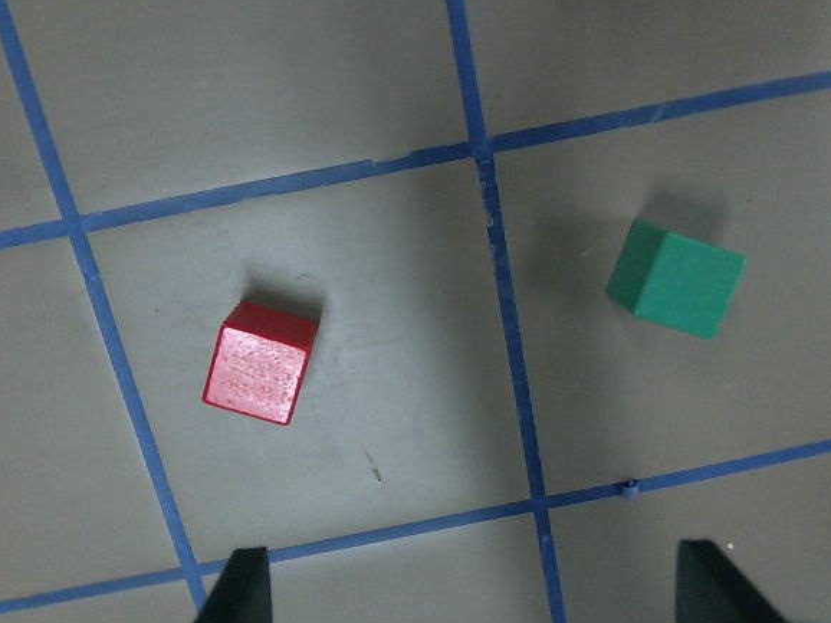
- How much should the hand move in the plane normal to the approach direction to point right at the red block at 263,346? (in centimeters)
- Left 9.5 cm, up 2.1 cm
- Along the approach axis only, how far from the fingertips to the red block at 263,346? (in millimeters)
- 198 mm
